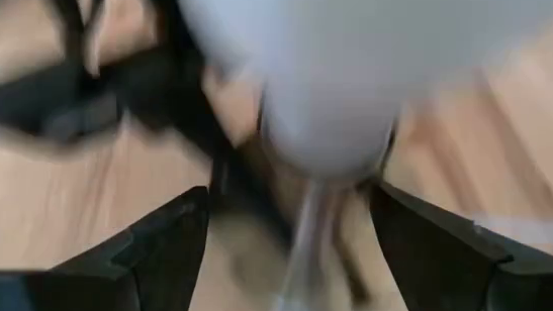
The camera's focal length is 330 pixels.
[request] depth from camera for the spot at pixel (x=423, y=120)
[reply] around 24.9 cm
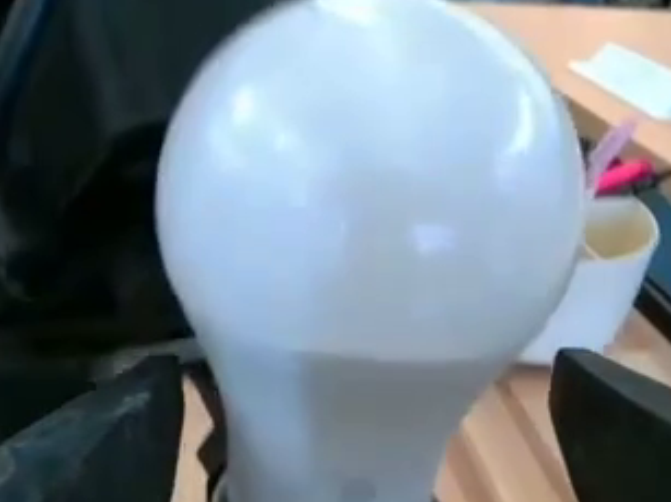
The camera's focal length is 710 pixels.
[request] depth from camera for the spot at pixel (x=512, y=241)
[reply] around 7.4 cm
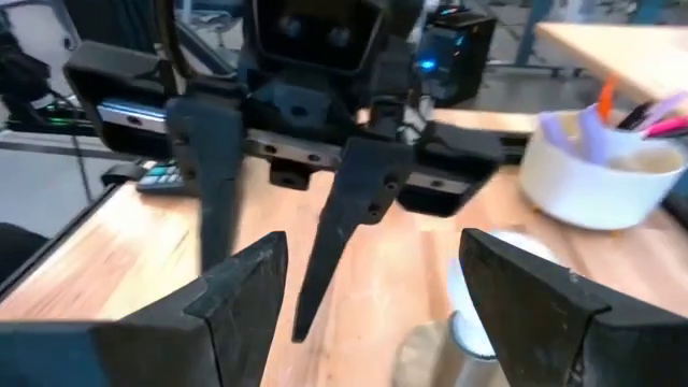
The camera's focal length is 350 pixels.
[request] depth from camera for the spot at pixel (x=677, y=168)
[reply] around 35.9 cm
